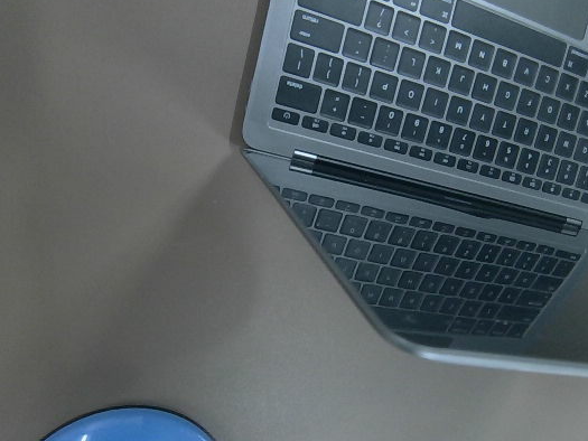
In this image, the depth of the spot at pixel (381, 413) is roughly 38.3 centimetres.
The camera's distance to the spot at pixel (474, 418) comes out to 41.2 centimetres.
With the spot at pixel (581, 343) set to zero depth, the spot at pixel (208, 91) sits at 14.7 centimetres.
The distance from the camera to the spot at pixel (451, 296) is 16.4 centimetres.
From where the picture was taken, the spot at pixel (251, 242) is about 32.7 centimetres away.
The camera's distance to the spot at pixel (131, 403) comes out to 32.0 centimetres.
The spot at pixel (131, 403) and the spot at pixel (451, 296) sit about 23.5 centimetres from each other.
